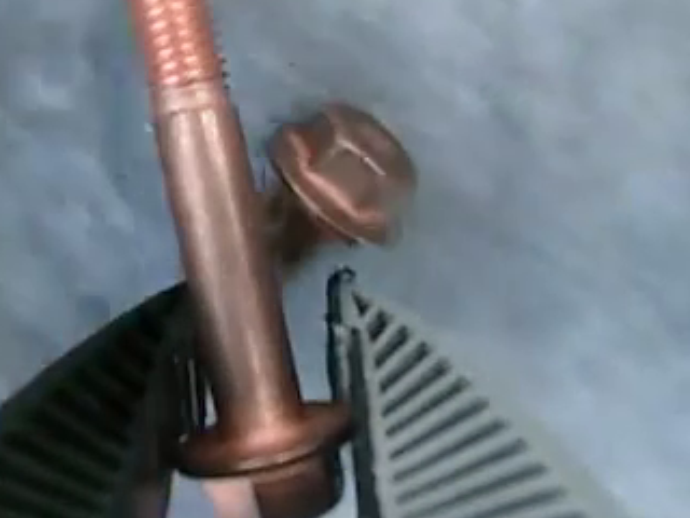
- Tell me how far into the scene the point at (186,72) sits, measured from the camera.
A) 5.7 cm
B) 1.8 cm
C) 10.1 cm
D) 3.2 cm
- C)
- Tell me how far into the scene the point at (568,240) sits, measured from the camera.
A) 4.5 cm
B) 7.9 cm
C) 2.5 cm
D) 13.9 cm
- D)
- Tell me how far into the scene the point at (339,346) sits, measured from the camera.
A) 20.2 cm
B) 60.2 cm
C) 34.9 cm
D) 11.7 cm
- D)
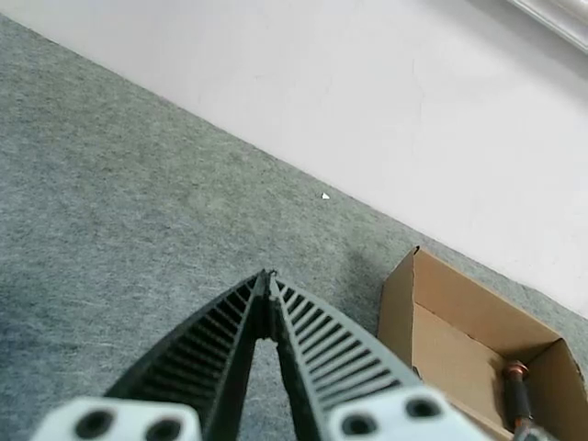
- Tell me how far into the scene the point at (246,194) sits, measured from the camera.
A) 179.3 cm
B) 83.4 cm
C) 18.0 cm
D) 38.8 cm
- D)
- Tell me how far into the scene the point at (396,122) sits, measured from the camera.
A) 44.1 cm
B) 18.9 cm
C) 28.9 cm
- A)
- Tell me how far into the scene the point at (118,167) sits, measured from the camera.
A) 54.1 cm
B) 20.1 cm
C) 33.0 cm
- C)
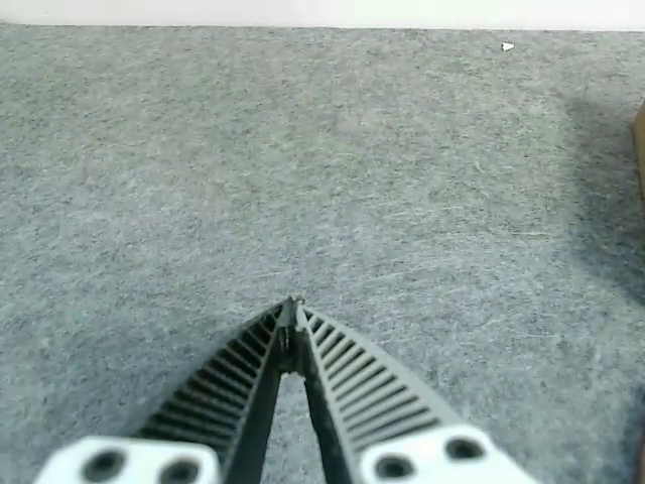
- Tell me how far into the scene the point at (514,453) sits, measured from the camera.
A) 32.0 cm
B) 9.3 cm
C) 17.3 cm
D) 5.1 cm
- C)
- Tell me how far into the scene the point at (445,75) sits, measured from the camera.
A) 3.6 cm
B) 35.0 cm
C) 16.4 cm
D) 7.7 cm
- B)
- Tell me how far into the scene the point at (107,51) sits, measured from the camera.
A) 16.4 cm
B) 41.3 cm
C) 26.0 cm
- B)
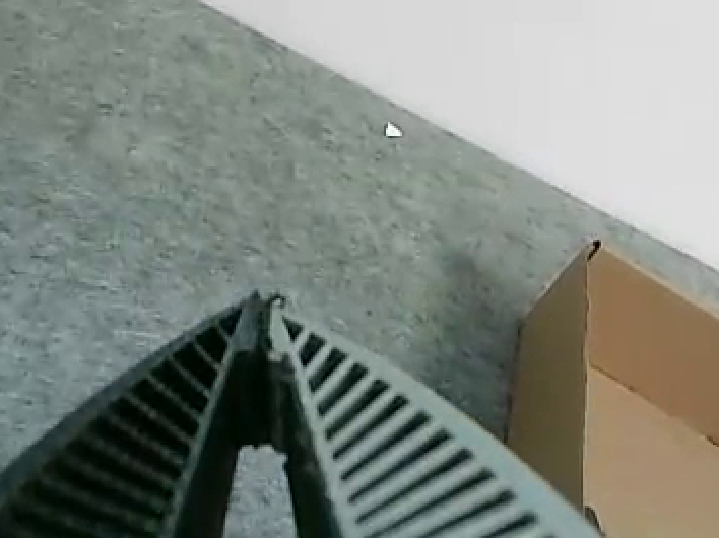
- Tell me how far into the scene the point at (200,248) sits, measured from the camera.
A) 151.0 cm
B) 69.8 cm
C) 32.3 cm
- C)
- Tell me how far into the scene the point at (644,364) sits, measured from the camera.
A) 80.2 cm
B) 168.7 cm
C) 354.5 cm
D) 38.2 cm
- D)
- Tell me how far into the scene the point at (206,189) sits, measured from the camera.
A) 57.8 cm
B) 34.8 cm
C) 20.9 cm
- B)
